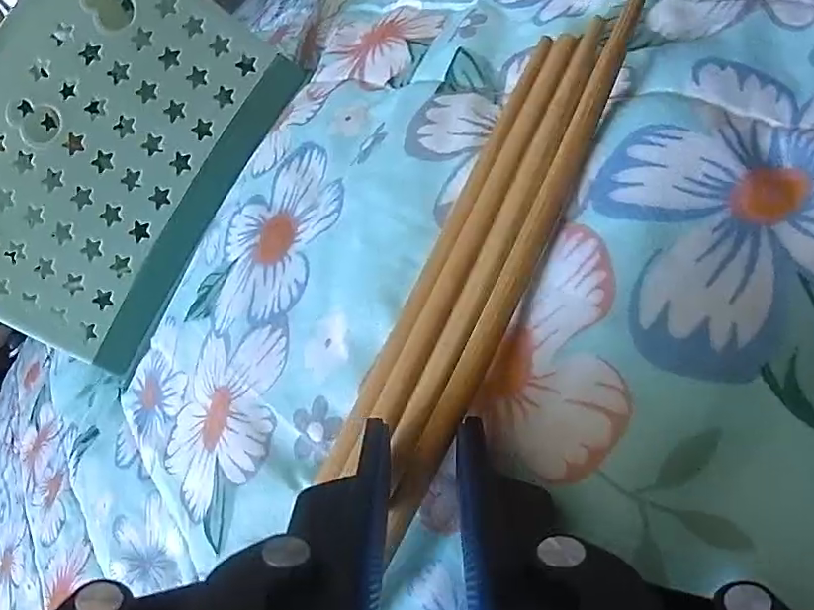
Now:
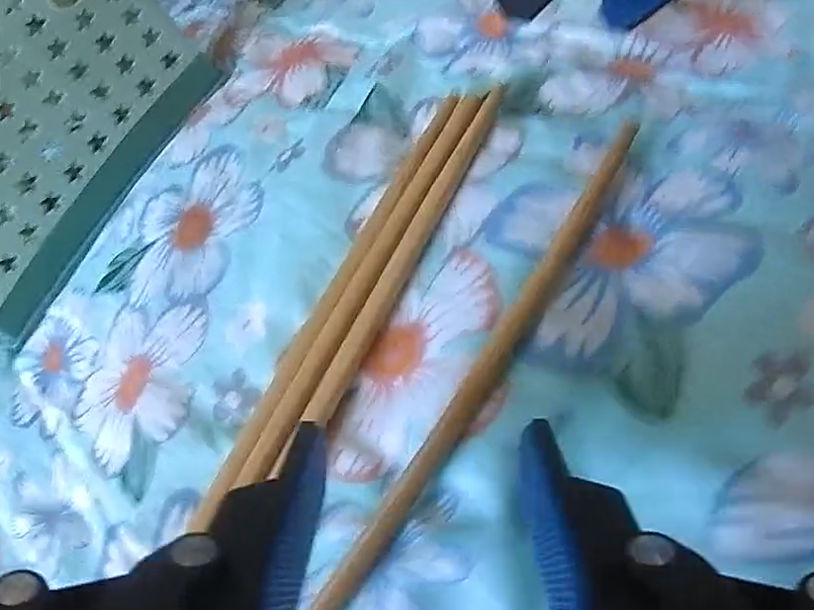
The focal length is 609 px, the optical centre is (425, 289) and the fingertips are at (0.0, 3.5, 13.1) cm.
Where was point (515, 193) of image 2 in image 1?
[627, 143]
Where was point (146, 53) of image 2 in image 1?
[218, 63]
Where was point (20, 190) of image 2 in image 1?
[104, 223]
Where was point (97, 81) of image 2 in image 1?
[169, 99]
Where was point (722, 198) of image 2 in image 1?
out of view
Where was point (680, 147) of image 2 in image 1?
out of view
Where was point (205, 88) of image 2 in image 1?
[291, 90]
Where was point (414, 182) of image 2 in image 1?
[507, 148]
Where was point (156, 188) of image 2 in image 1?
[240, 201]
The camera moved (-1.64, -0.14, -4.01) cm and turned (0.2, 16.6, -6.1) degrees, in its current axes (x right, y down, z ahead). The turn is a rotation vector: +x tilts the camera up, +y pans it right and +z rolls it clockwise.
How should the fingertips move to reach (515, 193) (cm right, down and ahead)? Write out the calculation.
Match in image 1: (627, 143)
Lens distortion: too large to triangulate
Estimated depth ≈ 17.8 cm
Right of the camera = (x − centre x) × depth / focal length = (515 − 425) × 17.8 / 609 = 2.6 cm
Down from the camera = (y − centre y) × depth / focal length = (193 − 289) × 17.8 / 609 = -2.8 cm
Offset = (right, down, depth) − fingertips = (2.6, -2.8, 17.8) − (0.0, 3.5, 13.1) = (2.6, -6.3, 4.7) cm
Between the fingers? no
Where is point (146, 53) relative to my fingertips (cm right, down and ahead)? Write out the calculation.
Match in image 1: (218, 63)
Lens distortion: too large to triangulate
Estimated depth ≈ 26.1 cm
Right of the camera ≈ -13.7 cm
Down from the camera ≈ -11.6 cm
Offset = (right, down, depth) − fingertips = (-13.7, -11.6, 26.1) − (0.0, 3.5, 13.1) = (-13.7, -15.1, 13.0) cm
Between the fingers? no
